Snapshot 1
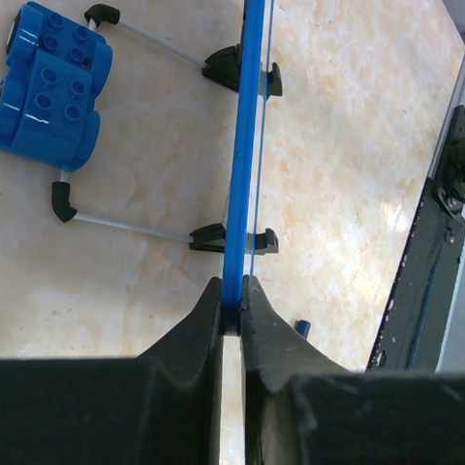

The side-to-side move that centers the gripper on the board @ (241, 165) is 2 millimeters right.
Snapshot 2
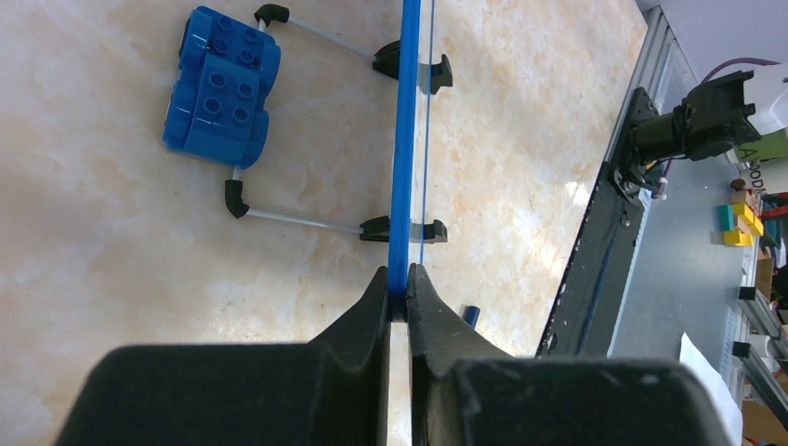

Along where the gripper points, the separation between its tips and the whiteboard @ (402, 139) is 18 millimeters.
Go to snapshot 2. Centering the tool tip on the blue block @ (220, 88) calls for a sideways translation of 107 millimeters left.
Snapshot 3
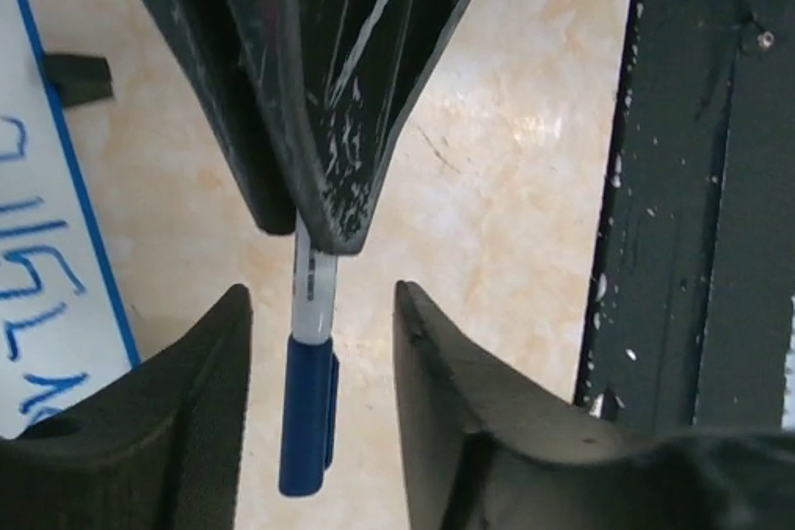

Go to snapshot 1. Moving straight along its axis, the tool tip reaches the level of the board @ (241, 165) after 13 millimeters.
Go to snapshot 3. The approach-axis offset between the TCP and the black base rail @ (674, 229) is 153 millimeters.
